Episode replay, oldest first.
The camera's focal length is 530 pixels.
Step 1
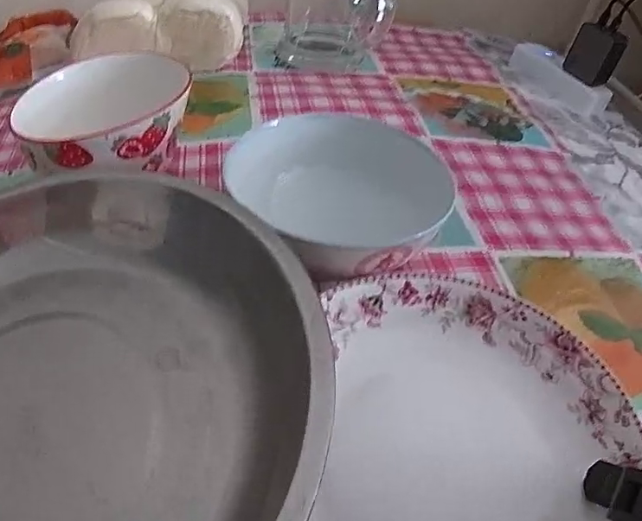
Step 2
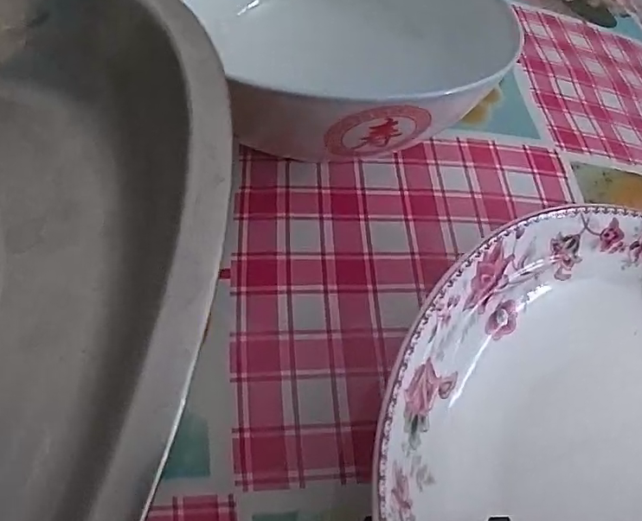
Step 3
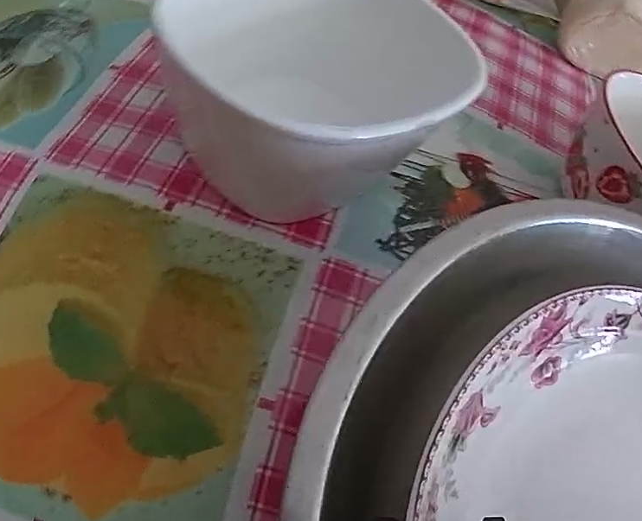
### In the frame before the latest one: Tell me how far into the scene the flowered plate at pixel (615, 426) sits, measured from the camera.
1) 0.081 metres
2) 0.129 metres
2)

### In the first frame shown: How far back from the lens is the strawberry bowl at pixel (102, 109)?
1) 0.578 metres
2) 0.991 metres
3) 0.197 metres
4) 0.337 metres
4)

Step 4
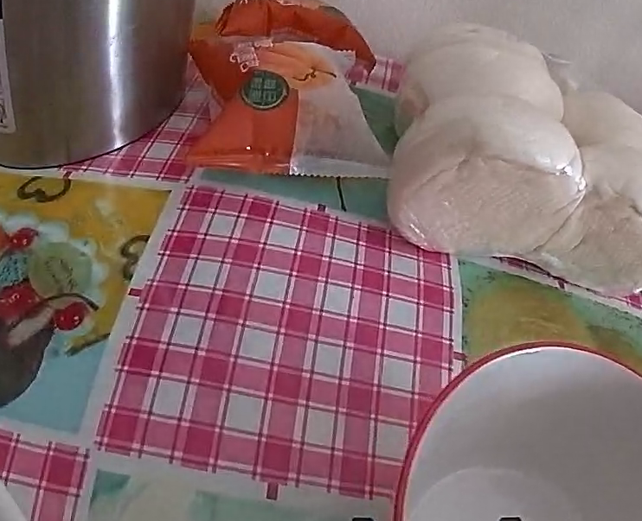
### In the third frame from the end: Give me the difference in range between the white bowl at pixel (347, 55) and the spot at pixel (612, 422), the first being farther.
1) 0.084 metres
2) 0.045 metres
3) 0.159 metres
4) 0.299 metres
2)

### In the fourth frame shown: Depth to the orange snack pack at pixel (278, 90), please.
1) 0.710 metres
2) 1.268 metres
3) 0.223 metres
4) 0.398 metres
3)

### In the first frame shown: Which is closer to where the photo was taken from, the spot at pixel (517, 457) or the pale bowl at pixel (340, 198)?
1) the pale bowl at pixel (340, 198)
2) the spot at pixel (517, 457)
2)

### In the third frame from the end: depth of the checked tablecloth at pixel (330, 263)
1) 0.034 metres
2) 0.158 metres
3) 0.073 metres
2)

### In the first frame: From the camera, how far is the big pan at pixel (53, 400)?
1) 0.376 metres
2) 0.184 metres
2)

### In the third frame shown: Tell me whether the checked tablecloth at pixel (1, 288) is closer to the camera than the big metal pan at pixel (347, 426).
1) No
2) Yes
1)

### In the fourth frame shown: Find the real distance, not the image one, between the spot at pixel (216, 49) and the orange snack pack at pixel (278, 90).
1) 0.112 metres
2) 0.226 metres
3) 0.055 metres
3)

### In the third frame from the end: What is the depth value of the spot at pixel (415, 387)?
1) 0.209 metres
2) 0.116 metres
2)

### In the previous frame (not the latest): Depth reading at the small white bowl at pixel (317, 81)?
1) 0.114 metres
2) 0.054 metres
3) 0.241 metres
3)

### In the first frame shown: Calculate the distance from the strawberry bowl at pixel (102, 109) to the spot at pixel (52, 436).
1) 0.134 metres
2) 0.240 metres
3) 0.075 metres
2)

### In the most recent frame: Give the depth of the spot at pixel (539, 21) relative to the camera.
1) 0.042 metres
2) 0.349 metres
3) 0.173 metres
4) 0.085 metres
2)

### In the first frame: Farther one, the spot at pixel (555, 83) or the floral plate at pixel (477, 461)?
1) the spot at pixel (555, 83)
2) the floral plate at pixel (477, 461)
1)

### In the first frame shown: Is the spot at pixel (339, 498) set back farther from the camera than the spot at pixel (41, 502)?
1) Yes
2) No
1)

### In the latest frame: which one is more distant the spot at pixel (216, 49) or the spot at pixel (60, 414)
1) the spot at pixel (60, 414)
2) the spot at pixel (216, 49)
2)

